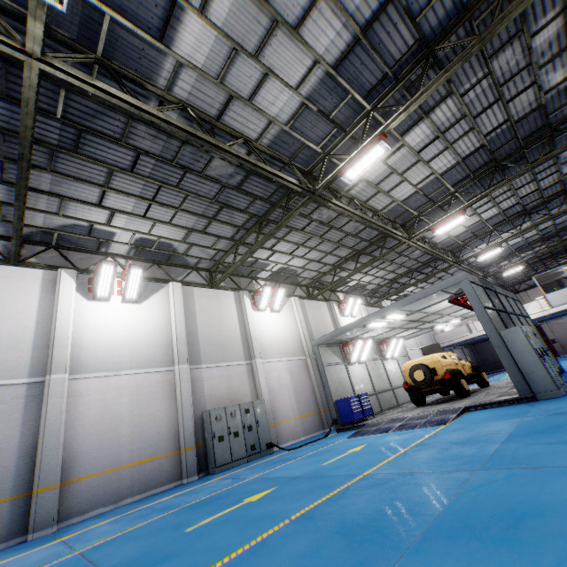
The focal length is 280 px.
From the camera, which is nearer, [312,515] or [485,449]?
[312,515]

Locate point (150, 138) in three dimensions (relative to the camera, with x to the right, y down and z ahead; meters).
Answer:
(-3.79, -4.12, 8.06)

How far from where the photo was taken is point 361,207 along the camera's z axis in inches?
492

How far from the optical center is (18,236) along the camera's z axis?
862 centimetres

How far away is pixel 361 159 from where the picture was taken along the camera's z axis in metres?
8.67

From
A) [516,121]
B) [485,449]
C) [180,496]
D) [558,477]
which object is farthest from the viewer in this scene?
[516,121]

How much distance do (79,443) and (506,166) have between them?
65.9ft

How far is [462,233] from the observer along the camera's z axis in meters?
18.5

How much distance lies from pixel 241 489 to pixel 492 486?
5507mm

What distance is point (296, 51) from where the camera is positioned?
695 cm

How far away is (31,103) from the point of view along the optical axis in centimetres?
564

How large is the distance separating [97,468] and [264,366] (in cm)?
773

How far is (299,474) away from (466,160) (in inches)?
527

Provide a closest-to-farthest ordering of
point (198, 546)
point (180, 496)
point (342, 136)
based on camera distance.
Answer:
1. point (198, 546)
2. point (180, 496)
3. point (342, 136)

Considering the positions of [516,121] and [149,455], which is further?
[516,121]

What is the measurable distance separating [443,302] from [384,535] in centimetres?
1196

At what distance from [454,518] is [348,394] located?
12488mm

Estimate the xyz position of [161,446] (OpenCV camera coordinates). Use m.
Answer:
(-4.36, 5.85, 10.15)

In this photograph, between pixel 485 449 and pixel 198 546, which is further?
pixel 485 449

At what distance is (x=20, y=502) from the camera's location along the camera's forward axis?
296 inches

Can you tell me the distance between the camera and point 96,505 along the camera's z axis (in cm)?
841

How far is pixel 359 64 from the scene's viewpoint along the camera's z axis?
24.8 ft

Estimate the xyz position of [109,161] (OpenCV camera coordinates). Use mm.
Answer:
(-5162, -3612, 8406)
